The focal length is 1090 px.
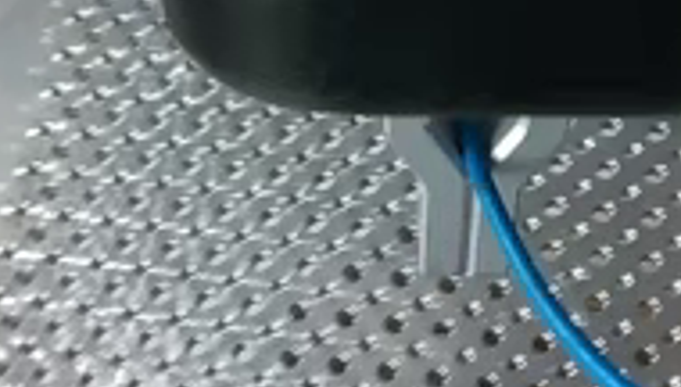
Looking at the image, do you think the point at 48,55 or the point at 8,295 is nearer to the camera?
the point at 8,295

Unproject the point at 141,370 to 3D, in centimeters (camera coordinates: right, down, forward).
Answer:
(-8.1, 7.2, 44.9)

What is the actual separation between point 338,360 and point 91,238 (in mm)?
122

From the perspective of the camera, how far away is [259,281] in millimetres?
458

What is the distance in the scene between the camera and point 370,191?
0.468 m

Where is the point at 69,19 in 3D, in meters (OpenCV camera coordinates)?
(-0.128, -0.083, 0.522)

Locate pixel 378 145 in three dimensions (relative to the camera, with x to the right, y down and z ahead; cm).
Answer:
(1.7, -2.1, 47.8)

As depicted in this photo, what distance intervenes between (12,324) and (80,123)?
0.312ft

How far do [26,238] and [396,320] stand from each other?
6.51 inches

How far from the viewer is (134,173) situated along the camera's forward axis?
48.4 cm

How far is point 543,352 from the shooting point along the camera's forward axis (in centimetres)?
43.3

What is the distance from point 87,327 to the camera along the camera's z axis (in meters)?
0.459

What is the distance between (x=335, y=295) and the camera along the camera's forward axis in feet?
1.480

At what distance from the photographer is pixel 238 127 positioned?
0.488 meters

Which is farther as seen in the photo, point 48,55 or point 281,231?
point 48,55

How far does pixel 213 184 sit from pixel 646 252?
0.186 metres

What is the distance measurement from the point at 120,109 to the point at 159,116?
0.062ft

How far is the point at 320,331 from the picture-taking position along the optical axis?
44.6 centimetres

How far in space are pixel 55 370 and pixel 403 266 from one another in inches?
5.86

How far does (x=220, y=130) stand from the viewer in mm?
488
